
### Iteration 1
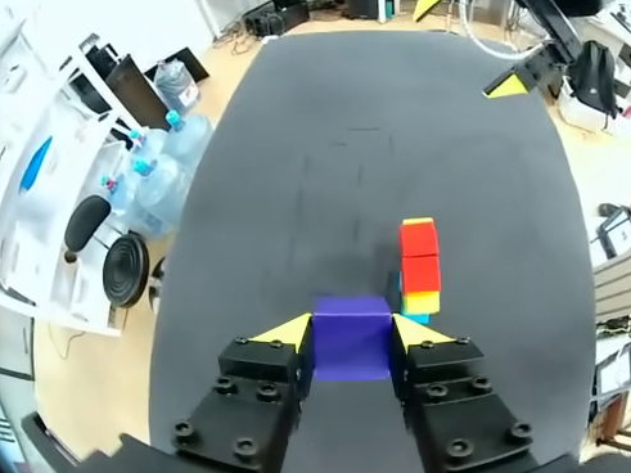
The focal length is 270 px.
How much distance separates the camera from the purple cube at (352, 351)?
0.101 m
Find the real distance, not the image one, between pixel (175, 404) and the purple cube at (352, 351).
0.387 m
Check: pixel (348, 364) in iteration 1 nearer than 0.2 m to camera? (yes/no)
Yes
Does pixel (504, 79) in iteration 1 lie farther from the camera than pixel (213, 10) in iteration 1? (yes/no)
No

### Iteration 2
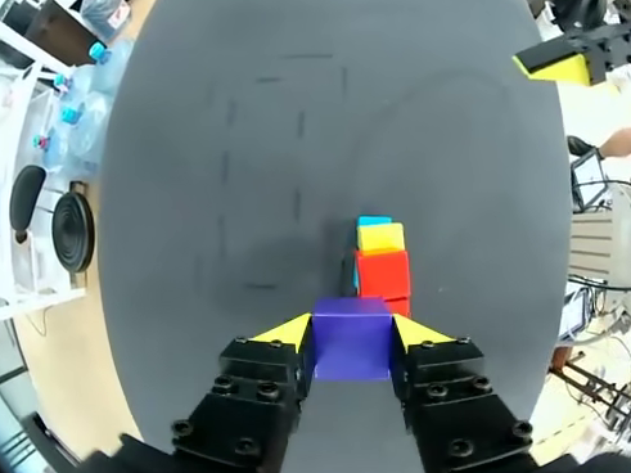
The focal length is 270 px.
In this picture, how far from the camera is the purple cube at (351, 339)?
0.102 m
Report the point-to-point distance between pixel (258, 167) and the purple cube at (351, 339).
0.226 m
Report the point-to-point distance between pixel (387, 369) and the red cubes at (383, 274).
0.069 m
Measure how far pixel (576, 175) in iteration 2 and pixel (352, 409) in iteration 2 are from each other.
1.272 m
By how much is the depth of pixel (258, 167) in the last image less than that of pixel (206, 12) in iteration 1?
1.529 m
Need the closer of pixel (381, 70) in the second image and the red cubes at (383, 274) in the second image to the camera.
The red cubes at (383, 274) in the second image
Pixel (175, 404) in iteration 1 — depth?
0.319 m
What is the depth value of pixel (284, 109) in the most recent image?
0.277 m
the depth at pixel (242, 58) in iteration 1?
1.878 m
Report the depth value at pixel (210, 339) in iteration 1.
0.347 m
